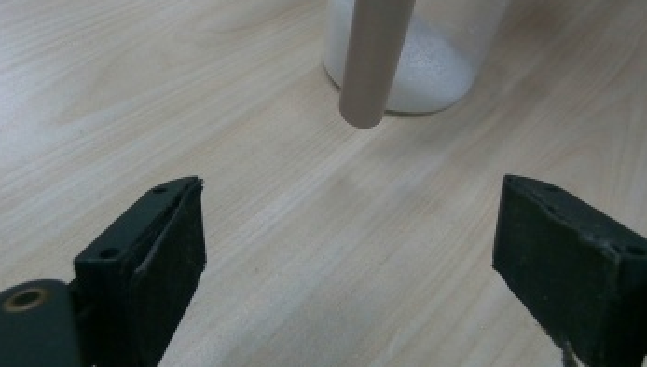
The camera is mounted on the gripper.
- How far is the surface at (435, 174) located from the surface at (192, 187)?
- 114 mm
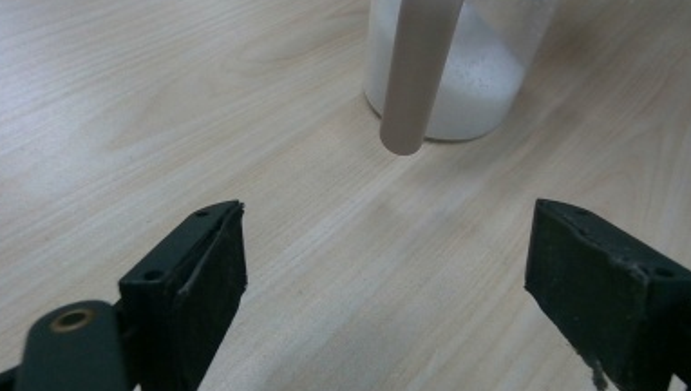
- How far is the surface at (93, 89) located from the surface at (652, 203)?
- 282 mm
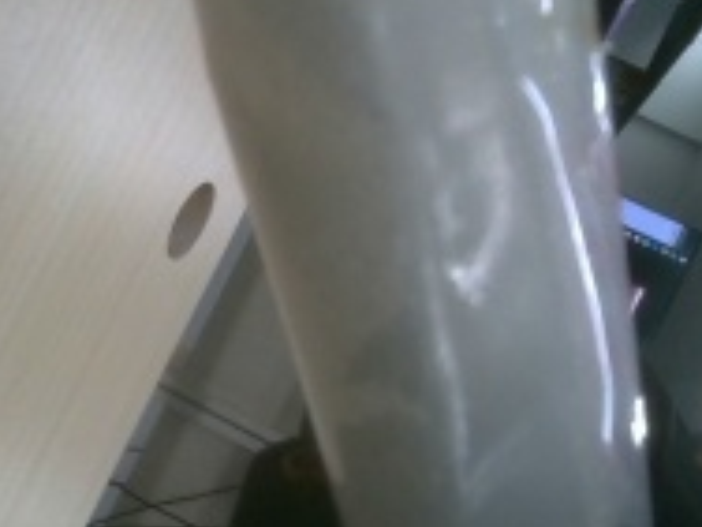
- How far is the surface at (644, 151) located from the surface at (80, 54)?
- 3852 mm
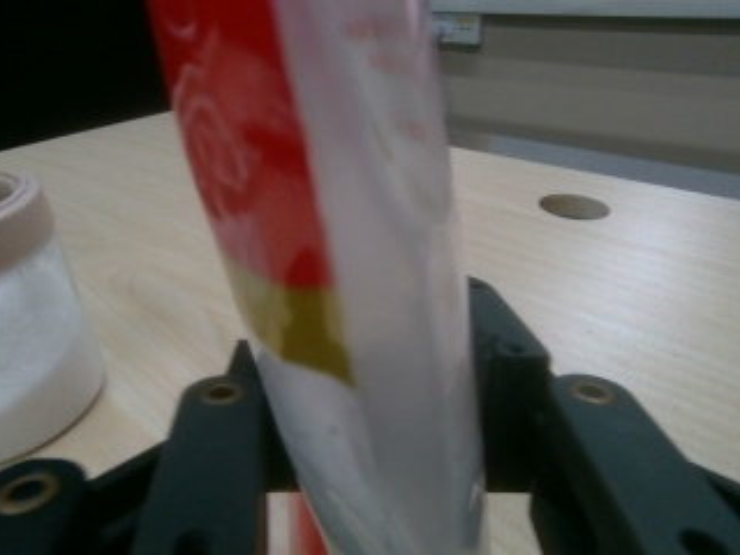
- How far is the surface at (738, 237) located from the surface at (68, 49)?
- 804 mm
